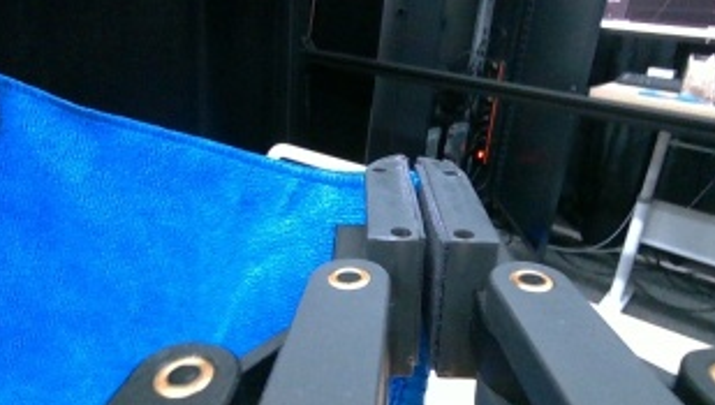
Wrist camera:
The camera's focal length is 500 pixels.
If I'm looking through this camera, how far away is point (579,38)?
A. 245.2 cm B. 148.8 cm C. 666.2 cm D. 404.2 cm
B.
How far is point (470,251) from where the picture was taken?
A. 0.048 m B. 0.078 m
B.
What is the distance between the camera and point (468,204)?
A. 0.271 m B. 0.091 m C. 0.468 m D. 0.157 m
B.
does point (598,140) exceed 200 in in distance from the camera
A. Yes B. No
B.
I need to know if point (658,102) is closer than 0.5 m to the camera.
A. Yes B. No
B.
